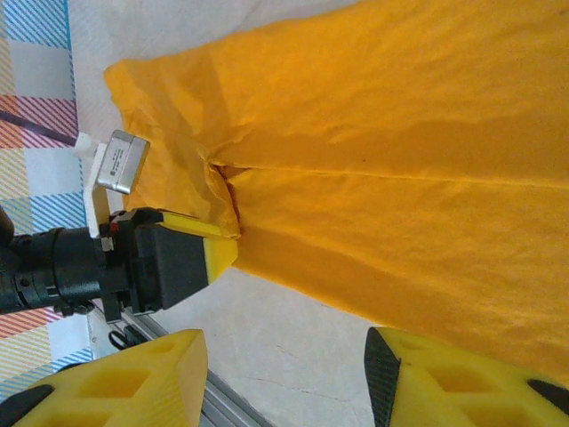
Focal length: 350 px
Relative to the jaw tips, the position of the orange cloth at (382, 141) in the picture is higher.
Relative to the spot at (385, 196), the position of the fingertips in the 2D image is lower.
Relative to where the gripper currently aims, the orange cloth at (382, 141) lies 62 mm to the right and 17 mm up.
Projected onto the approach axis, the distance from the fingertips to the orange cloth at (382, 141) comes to 148 mm.
